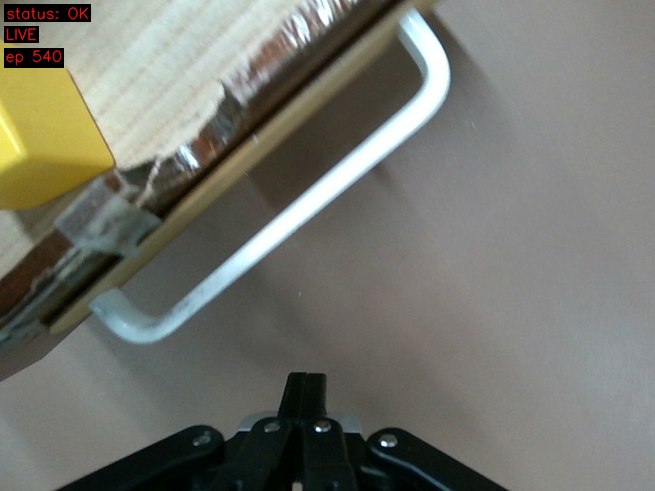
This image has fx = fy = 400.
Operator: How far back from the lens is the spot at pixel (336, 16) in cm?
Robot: 10.4 centimeters
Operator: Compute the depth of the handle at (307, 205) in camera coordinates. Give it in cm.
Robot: 14.8 centimeters
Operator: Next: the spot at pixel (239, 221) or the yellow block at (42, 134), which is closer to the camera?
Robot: The yellow block at (42, 134)
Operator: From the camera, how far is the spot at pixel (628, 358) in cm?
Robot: 28.6 centimeters
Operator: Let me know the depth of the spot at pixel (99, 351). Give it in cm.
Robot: 33.3 centimeters
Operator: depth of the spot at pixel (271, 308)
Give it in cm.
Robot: 31.1 centimeters
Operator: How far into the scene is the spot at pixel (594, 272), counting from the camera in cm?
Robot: 28.0 centimeters
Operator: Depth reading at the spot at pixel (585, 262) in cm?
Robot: 28.0 centimeters
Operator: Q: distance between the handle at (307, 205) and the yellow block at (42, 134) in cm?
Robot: 10.1 centimeters
